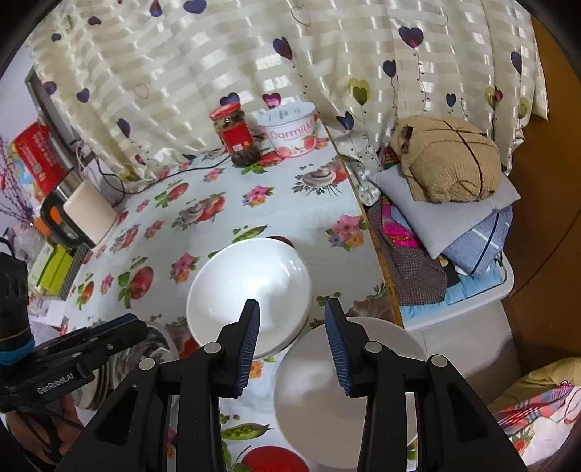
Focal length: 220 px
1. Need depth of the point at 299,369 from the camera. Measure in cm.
About 14.2 cm
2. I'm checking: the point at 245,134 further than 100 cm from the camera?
No
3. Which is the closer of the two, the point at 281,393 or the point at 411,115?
The point at 281,393
